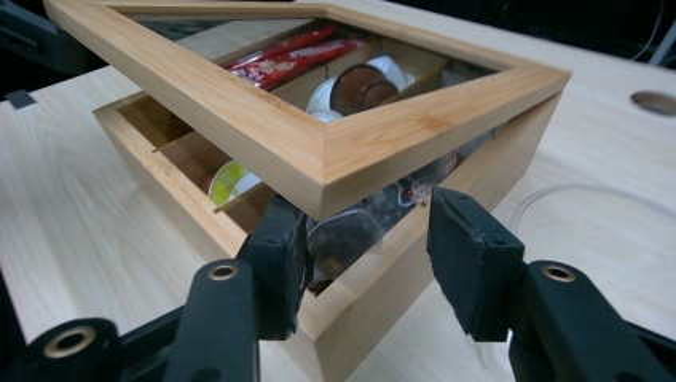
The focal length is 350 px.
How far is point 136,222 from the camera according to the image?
263 mm

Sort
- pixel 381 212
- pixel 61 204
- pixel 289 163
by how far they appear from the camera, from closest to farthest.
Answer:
pixel 289 163 < pixel 381 212 < pixel 61 204

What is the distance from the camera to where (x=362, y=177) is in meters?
0.087

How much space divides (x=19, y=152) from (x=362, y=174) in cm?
40.0

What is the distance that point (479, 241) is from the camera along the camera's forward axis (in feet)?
0.229

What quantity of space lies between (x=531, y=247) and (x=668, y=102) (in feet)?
0.881

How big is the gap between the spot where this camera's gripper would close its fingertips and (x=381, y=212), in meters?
0.087

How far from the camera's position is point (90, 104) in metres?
0.390

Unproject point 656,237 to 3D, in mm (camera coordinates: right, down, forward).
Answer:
(217, 32, 235)

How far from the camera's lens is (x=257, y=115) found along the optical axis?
0.331 feet

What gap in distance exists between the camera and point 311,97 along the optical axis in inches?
10.61

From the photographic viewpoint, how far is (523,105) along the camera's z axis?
190mm

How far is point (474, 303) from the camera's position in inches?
2.78

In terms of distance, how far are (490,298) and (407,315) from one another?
5.66 inches

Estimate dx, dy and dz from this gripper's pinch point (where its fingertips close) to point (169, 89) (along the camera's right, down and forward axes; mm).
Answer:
(-67, -41, 7)

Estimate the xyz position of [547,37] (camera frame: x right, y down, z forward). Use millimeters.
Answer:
(1128, -823, 1844)

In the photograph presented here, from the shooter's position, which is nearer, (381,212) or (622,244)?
(381,212)

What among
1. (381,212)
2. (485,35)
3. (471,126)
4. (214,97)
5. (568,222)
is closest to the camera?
(214,97)

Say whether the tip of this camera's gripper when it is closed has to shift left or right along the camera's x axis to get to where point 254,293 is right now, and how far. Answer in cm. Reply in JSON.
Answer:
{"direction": "left", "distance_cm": 2.4}

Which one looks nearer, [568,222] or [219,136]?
[219,136]

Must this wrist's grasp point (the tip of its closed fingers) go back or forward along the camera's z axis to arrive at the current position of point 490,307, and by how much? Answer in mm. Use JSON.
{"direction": "back", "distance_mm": 42}

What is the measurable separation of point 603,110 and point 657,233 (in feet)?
0.520

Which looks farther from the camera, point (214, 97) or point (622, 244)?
point (622, 244)

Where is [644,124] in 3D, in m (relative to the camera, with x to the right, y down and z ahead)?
(0.290, -0.062, 0.324)

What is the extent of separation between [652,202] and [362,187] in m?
0.283

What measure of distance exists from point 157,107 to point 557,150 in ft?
1.090

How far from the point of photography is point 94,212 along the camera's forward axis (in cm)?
27.2
